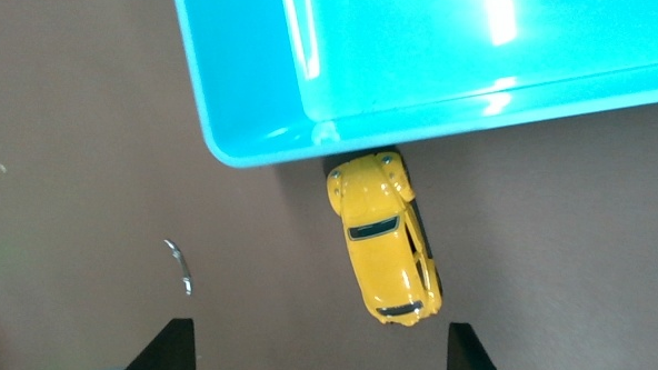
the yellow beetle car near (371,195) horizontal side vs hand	right
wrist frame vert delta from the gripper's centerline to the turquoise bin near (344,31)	14.2 centimeters up
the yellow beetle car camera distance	24.1 centimeters
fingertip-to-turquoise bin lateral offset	0.7 centimeters to the right
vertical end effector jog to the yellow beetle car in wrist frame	4.9 centimeters up
